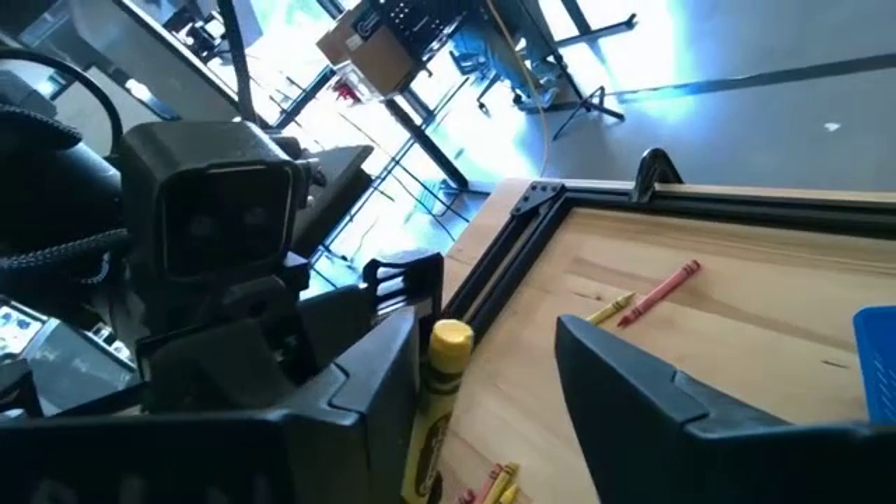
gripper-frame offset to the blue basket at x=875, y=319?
In the end effector's own frame, reaching the blue basket at x=875, y=319 takes a move of 23.1 centimetres right, 7.2 centimetres down and 13.4 centimetres forward.
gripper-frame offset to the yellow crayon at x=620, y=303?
Using the gripper's own axes, the move from the fingertips to the yellow crayon at x=620, y=303 is 14.9 centimetres right, 14.6 centimetres down and 30.1 centimetres forward.
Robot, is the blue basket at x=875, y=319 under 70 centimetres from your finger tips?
Yes
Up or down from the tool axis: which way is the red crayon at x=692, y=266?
To aim directly at the red crayon at x=692, y=266, the end effector must shift, in its own frame, down.
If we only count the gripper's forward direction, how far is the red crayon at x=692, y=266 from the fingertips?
The forward distance from the fingertips along the tool axis to the red crayon at x=692, y=266 is 28.9 centimetres.
